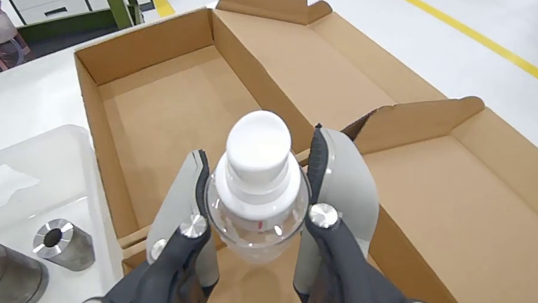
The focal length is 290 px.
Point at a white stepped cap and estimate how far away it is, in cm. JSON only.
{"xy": [258, 171], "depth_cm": 8.2}
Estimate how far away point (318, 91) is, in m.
0.359
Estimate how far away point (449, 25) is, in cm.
161.4
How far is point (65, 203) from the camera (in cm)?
33.7
